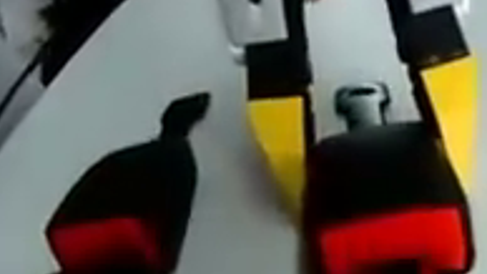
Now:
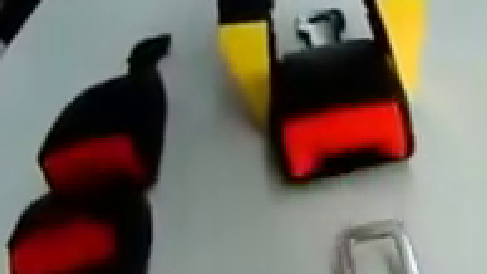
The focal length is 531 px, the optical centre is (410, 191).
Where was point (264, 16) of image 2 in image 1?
[300, 91]
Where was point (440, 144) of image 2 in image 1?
out of view
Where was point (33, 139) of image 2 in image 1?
[47, 206]
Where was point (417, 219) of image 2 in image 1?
out of view
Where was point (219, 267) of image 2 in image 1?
out of view
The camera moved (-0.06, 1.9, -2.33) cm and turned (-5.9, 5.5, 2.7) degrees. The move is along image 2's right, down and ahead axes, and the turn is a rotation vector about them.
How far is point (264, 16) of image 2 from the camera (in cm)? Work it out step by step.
In image 1: (300, 91)
Lens distortion: too large to triangulate
Depth by eye ≈ 19.8 cm
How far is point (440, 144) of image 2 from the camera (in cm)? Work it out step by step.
In image 1: out of view, so can't triangulate
Depth by eye ≈ 21.3 cm
